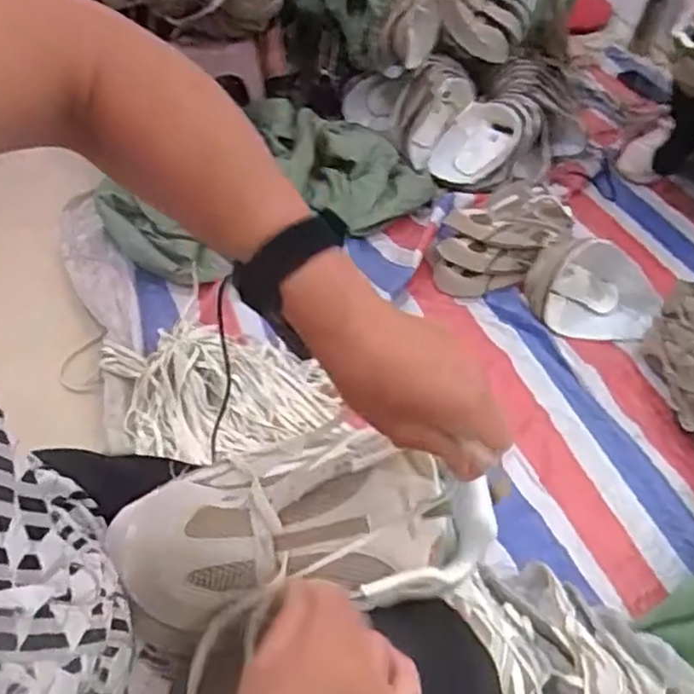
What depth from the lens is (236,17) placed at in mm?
1332

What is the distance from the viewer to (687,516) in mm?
959

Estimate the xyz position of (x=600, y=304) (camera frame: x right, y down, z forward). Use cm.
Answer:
(45.3, -7.6, 118.3)

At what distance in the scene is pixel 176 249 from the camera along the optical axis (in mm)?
1179

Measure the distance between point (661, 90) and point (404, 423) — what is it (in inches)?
68.54

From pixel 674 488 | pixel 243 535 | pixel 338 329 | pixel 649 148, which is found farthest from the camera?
pixel 649 148

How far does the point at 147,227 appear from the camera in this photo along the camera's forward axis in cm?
117.0

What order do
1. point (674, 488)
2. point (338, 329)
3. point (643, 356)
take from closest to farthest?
1. point (338, 329)
2. point (674, 488)
3. point (643, 356)

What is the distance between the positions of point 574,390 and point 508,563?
36.4 centimetres

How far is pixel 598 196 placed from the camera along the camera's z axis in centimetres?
148.1

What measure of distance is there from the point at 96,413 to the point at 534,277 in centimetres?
77.9

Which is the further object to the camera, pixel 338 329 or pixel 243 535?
pixel 243 535

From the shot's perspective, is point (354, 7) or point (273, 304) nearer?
point (273, 304)

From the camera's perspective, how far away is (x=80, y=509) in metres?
0.44

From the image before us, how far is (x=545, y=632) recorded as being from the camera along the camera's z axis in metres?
0.75

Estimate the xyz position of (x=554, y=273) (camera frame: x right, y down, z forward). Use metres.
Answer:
(0.373, -0.133, 1.187)

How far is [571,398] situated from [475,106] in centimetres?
70.3

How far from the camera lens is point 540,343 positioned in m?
1.17

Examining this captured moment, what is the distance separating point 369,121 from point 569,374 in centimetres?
79.5

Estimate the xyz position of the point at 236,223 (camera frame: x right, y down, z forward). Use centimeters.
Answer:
(-5.8, -6.5, 34.4)

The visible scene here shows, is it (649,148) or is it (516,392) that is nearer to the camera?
(516,392)

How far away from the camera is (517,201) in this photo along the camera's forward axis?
1.24m

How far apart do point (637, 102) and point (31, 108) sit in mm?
1753
